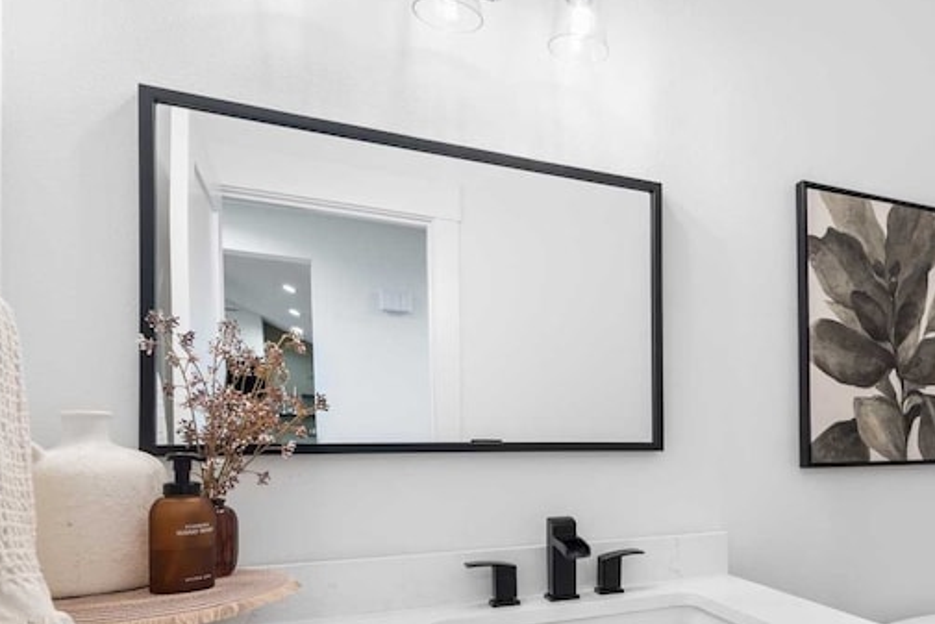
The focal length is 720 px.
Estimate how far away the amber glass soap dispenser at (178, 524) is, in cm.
102.4
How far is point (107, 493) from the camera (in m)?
1.02
